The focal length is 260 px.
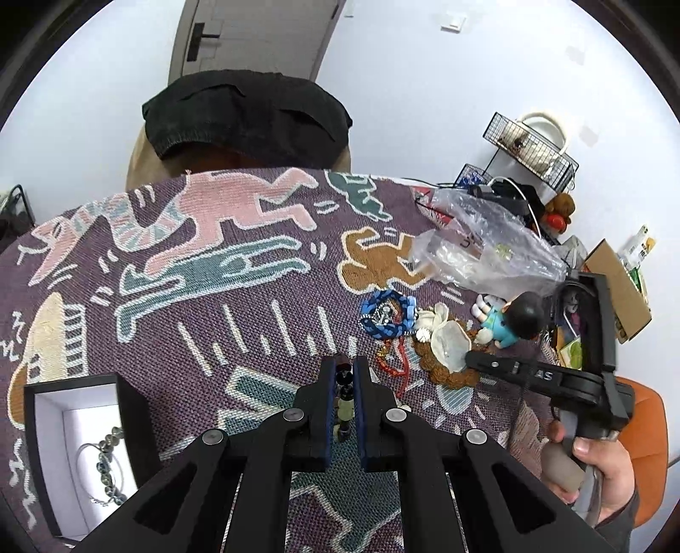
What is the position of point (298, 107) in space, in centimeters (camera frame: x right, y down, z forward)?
(-9.3, -39.7, 44.4)

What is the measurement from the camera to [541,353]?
33.0cm

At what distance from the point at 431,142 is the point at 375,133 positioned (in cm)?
31.0

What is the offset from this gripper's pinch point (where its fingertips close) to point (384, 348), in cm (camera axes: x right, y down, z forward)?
(4.2, 1.8, 12.7)

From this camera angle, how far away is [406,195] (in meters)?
0.480

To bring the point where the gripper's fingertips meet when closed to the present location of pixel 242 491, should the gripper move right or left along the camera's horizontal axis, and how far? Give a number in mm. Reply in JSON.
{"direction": "left", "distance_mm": 23}

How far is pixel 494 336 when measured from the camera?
0.312 metres

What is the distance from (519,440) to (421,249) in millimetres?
276

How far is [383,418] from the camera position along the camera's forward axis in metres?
0.075

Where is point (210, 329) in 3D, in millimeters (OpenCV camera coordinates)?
(-118, 30, 212)

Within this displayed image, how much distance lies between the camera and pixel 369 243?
0.357m

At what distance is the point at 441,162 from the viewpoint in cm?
82.4

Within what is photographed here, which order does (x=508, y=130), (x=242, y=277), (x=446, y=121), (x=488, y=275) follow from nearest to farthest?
(x=242, y=277) < (x=488, y=275) < (x=508, y=130) < (x=446, y=121)

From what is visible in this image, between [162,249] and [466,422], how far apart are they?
0.383 m

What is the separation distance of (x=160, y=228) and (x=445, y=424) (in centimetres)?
39.1

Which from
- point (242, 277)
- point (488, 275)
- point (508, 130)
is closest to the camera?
point (242, 277)

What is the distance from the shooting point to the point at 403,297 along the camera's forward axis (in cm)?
28.8

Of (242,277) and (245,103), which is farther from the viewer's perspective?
(245,103)

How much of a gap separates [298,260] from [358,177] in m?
0.234

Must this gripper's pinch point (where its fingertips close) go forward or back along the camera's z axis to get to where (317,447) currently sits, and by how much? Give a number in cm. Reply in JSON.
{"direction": "back", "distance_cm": 6.3}

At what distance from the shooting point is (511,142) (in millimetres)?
510

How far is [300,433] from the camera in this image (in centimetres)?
7.4

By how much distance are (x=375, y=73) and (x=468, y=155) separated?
635 mm

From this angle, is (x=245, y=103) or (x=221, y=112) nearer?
(x=221, y=112)

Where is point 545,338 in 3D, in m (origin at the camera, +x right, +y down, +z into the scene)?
(0.343, 0.072, 0.341)

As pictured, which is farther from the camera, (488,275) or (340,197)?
(340,197)

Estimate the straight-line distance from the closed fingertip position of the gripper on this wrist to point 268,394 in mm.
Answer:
98
